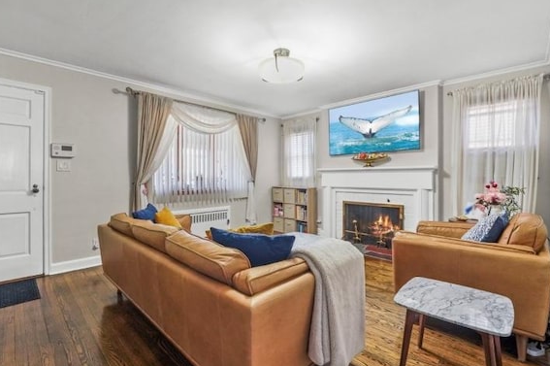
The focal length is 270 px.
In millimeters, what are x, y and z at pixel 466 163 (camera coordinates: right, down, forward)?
(2423, -244, 3504)

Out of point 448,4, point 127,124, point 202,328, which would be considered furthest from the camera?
point 127,124

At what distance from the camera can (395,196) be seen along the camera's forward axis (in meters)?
4.09

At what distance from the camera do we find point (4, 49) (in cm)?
282

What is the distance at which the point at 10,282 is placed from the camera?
288 cm

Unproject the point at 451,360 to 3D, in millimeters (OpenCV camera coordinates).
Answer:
(1086, 1093, 1680)

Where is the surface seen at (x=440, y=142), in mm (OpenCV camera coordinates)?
(2274, -556, 3792)

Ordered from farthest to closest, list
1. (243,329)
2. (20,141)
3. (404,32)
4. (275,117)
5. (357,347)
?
1. (275,117)
2. (20,141)
3. (404,32)
4. (357,347)
5. (243,329)

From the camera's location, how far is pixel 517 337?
1708 mm

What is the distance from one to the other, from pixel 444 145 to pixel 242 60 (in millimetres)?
2887

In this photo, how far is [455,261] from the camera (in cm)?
189

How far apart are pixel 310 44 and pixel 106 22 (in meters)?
1.81

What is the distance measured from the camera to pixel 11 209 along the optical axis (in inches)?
115

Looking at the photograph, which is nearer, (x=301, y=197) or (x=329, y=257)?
(x=329, y=257)

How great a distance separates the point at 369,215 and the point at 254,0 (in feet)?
11.3

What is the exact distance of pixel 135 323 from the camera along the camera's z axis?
2.09m

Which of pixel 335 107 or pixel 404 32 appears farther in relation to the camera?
pixel 335 107

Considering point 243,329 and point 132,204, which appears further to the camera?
point 132,204

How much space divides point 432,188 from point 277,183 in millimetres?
2917

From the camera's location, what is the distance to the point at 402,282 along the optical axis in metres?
2.15

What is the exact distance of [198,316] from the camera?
136 cm

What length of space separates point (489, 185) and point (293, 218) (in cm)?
318

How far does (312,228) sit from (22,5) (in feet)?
14.9
